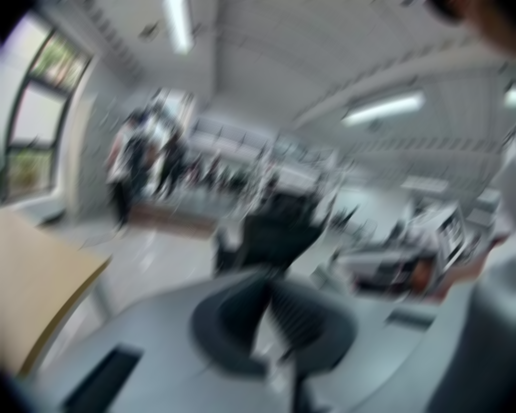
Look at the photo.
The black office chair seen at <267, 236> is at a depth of 67cm.
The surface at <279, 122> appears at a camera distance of 290cm.
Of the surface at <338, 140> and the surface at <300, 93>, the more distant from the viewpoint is the surface at <338, 140>.
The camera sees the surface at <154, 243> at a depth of 164cm.
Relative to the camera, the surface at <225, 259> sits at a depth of 104cm.
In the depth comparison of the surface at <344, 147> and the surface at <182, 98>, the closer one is the surface at <344, 147>.
